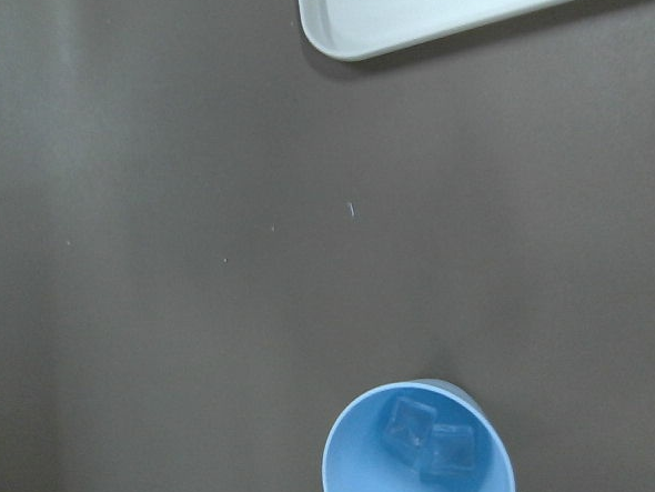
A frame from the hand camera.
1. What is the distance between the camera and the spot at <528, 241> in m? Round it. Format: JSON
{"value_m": 0.28}
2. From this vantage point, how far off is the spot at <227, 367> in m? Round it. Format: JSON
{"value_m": 0.32}
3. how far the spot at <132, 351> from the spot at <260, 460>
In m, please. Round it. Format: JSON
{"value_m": 0.11}
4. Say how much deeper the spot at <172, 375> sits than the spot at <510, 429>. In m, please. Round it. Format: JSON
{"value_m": 0.06}
